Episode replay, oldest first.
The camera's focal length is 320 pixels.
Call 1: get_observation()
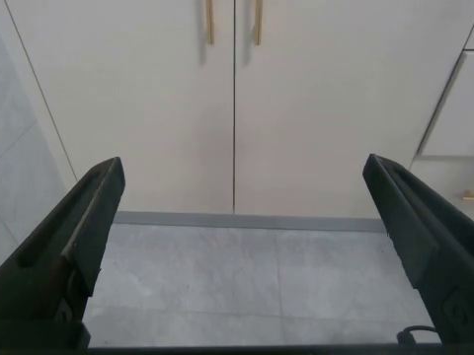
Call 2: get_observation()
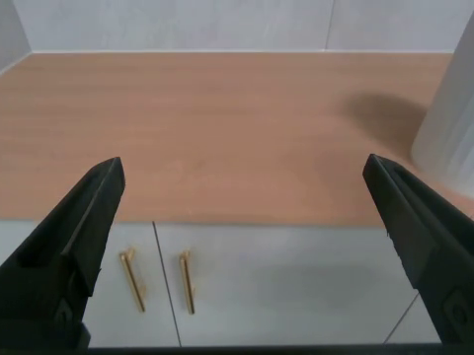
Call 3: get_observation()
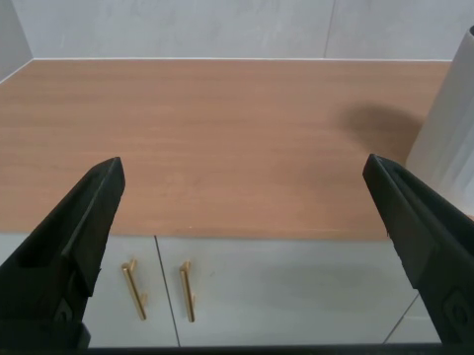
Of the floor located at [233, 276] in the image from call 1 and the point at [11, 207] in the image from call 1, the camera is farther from the floor located at [233, 276] in the image from call 1.
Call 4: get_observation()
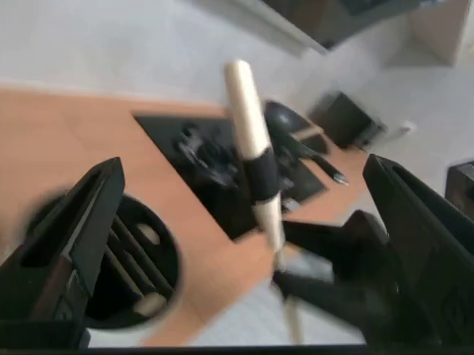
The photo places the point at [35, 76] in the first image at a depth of 634 mm.
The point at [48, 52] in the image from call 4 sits 636 mm from the camera.
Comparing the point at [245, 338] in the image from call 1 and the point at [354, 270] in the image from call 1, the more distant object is the point at [354, 270] in the image from call 1.
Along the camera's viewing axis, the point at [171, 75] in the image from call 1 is 640 mm out.
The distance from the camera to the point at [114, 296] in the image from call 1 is 839 mm.
